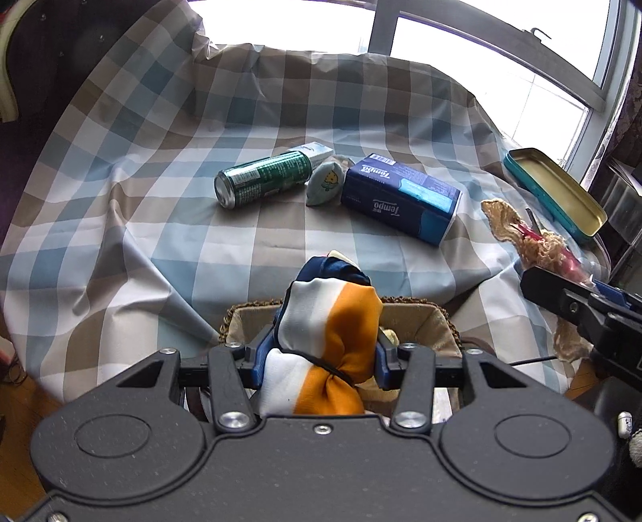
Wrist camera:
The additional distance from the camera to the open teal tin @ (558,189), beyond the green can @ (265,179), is 203 mm.
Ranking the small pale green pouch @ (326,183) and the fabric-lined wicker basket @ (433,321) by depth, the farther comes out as the small pale green pouch.
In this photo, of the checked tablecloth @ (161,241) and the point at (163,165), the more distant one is the point at (163,165).
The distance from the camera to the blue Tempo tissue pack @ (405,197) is 375 mm.
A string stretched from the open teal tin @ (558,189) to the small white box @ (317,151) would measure 633 mm.
